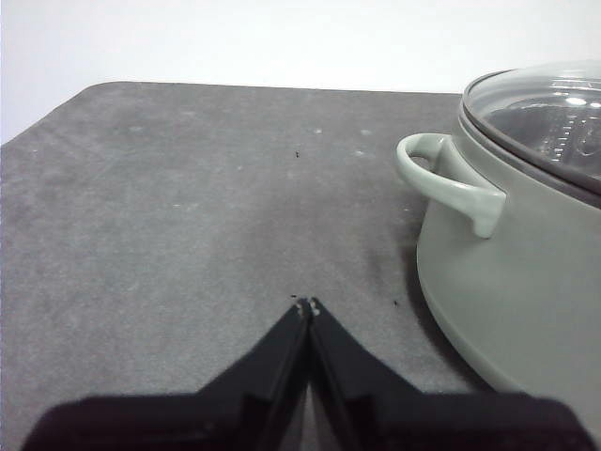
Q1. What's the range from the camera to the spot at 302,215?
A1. 15.6 inches

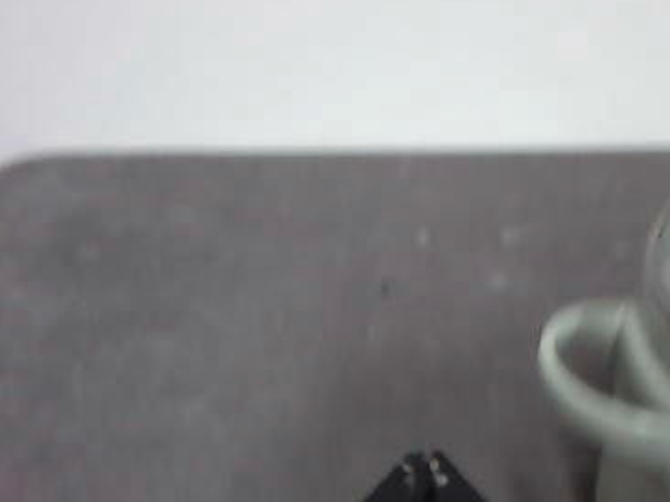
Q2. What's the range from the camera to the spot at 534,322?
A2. 19.7 inches

